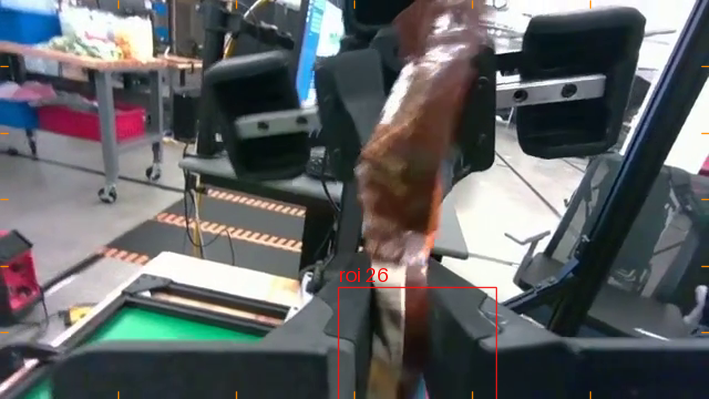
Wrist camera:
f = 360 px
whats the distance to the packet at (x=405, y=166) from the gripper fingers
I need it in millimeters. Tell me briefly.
Close to 41 millimeters.

